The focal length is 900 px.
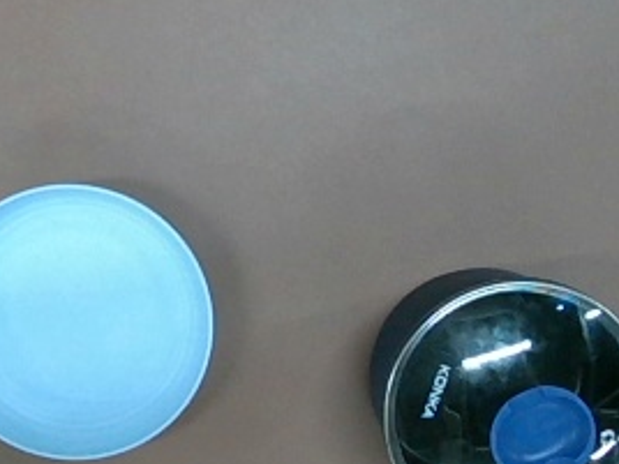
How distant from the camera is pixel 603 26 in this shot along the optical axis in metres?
0.65

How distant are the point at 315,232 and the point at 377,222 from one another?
4.5 centimetres

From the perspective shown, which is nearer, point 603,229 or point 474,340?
point 474,340

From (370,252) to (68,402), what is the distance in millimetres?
245

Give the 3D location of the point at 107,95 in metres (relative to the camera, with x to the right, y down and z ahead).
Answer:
(-0.144, -0.097, 0.623)

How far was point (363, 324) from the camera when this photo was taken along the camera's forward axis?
65.8cm

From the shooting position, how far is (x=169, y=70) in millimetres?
625

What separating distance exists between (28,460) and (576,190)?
1.455 feet

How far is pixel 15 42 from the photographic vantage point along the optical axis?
0.61 meters

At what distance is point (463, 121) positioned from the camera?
0.65 meters

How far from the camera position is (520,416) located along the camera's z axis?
554mm

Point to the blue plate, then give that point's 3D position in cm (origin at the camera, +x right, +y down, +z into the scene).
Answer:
[70,322], at (-17.4, 6.5, 63.3)

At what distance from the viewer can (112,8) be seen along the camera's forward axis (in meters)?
0.62

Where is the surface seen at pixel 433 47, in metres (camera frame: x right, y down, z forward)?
(0.085, -0.129, 0.642)

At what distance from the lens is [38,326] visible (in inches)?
24.79

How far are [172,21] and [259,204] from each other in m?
0.14
